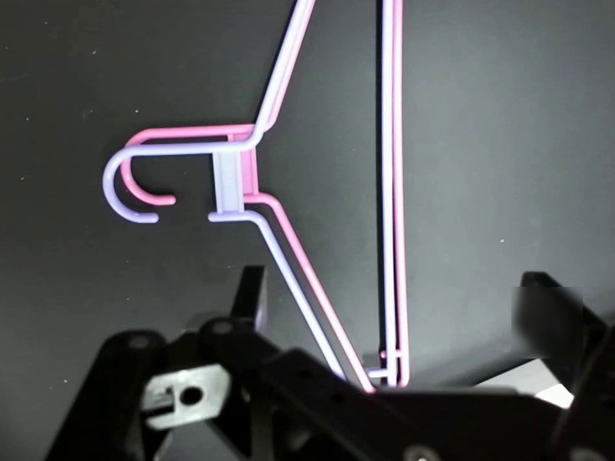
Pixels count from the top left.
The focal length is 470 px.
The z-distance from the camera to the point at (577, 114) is 33.9cm.
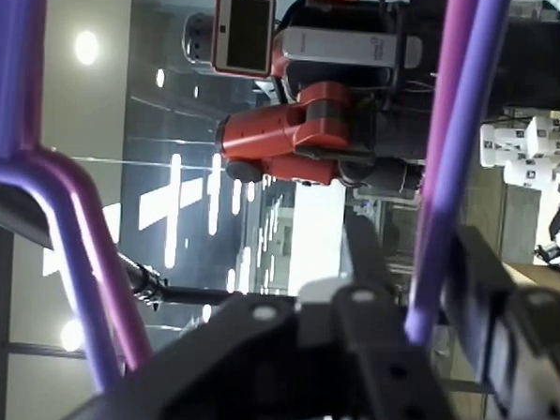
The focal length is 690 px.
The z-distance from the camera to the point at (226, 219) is 442.5cm.
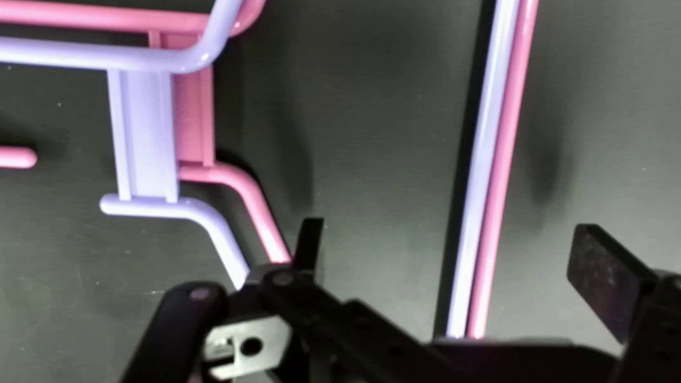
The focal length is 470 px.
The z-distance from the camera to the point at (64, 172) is 16.8cm.
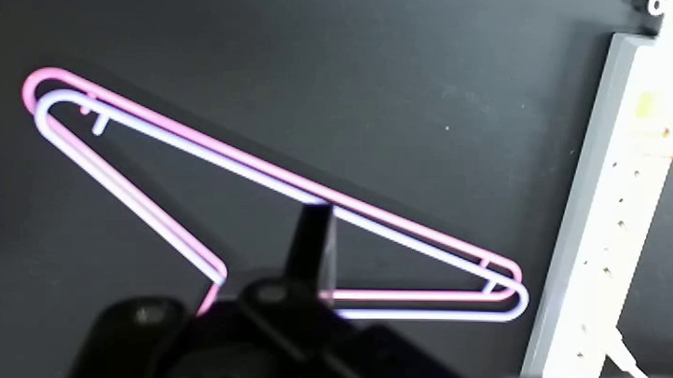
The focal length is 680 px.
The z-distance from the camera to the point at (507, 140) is 48.6cm.
